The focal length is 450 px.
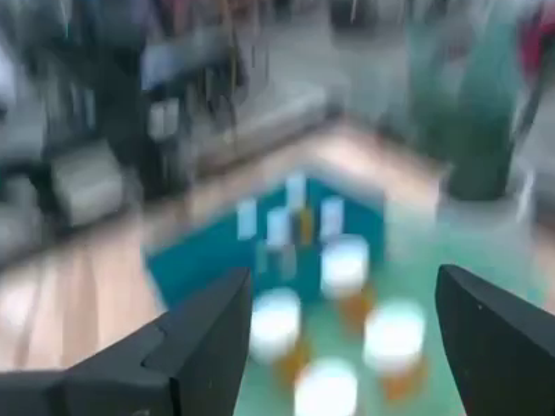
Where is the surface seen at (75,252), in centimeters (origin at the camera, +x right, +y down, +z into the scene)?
(-35.6, 7.9, 80.6)

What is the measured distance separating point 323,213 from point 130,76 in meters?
0.321

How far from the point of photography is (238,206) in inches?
23.66

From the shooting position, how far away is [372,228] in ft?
1.615

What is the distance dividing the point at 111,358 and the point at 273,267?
51.6 centimetres

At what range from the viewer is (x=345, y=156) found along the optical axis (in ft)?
2.627

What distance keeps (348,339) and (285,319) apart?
0.281 feet

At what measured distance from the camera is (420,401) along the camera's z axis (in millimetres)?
357

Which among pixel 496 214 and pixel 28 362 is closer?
pixel 496 214

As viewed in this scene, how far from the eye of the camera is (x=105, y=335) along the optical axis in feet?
1.878

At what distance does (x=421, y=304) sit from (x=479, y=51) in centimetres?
24.9

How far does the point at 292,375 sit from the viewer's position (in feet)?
1.261

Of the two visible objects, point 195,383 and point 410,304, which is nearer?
point 195,383

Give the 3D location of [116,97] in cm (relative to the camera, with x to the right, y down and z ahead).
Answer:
(-20.7, -14.3, 58.8)

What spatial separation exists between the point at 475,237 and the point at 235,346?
0.369m

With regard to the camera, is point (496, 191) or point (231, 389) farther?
point (496, 191)

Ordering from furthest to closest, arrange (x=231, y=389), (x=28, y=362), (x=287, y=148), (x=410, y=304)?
(x=287, y=148)
(x=28, y=362)
(x=410, y=304)
(x=231, y=389)

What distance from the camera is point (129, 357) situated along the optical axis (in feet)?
0.209

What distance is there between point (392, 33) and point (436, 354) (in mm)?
4489

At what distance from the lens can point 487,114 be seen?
1.281 ft

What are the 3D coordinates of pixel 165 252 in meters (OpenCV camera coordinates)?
(-0.138, 0.055, 0.563)

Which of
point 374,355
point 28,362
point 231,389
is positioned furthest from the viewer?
point 28,362

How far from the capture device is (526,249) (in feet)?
1.401
